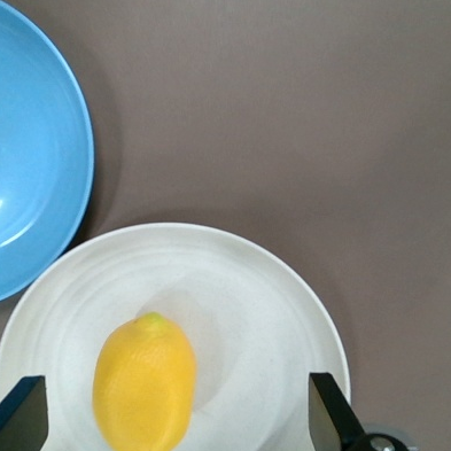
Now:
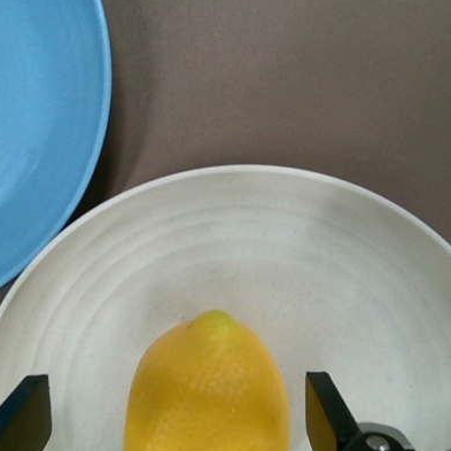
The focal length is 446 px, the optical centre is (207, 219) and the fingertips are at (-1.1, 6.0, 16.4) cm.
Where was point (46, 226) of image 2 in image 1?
[49, 252]
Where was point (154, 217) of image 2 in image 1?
[119, 249]
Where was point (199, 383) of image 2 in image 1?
[136, 355]
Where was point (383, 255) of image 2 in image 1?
[268, 280]
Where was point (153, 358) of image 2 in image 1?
[112, 340]
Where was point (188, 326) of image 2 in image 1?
[135, 321]
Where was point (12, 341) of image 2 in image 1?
[24, 326]
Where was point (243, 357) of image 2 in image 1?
[165, 341]
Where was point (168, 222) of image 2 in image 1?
[128, 252]
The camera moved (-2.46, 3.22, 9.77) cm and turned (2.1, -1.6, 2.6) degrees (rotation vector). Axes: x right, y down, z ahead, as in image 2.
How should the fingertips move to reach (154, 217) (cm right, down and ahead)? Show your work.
Same point in image 1: (119, 249)
Lens distortion: small
With the camera's turn undone = (119, 249) rotated by (-2.1, 1.6, -2.6) degrees = (133, 269)
Shift in y = 269 − 217 = 52 px
Pixels from centre = 269 − 219 = 50 px
Depth = (focal length × move down − pixels from centre × move ahead) ÷ shift = (446 × 3.22 − 50 × 9.77) ÷ 52 = (1436.12 − 488.5) ÷ 52 = 947.62 ÷ 52 = 18.2 cm
Right of the camera = (x − centre x) × depth ÷ focal length = (154 − 207) × 18.2 ÷ 446 = -2.2 cm
Down from the camera = (y − centre y) × depth ÷ focal length = (217 − 219) × 18.2 ÷ 446 = -0.1 cm
From the fingertips = (right, down, depth) − fingertips = (-2.2, -0.1, 18.2) − (-1.1, 6.0, 16.4) = (-1.1, -6.1, 1.8) cm
Would closing now pinch that exact spot? no
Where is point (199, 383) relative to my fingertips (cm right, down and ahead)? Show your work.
Same point in image 1: (136, 355)
Lens distortion: small
With the camera's turn undone = (136, 355) rotated by (-2.1, 1.6, -2.6) degrees = (155, 375)
Shift in x = 155 − 199 = -44 px
Pixels from centre = 155 − 207 = -52 px
Depth = (focal length × move right − pixels from centre × move ahead) ÷ shift = (446 × (-2.46) − (-52) × 9.77) ÷ (-44) = (-1097.16 − (-508.04)) ÷ (-44) = -589.12 ÷ (-44) = 13.4 cm
Right of the camera = (x − centre x) × depth ÷ focal length = (199 − 207) × 13.4 ÷ 446 = -0.2 cm
Down from the camera = (y − centre y) × depth ÷ focal length = (383 − 219) × 13.4 ÷ 446 = 4.9 cm
From the fingertips = (right, down, depth) − fingertips = (-0.2, 4.9, 13.4) − (-1.1, 6.0, 16.4) = (0.9, -1.1, -3.0) cm
Would closing now pinch that exact spot? maybe
